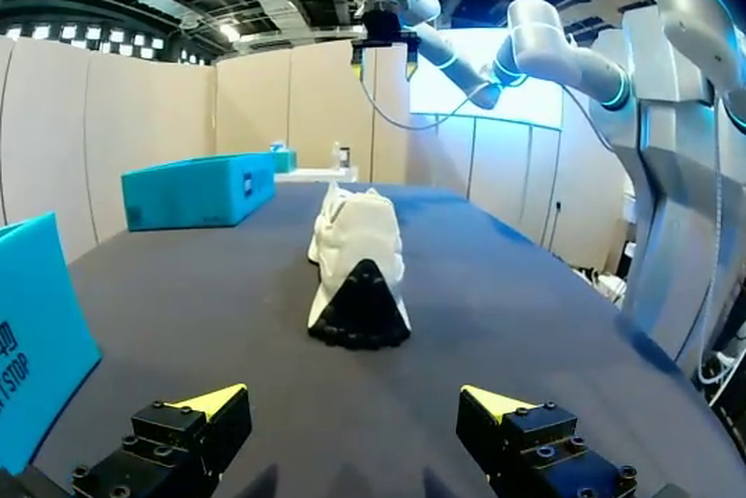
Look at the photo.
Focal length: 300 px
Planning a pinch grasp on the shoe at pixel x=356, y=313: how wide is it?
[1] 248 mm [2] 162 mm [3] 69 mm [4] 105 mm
3
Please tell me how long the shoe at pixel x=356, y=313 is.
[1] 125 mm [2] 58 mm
1
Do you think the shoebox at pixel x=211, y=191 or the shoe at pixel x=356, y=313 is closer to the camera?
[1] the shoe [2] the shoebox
1
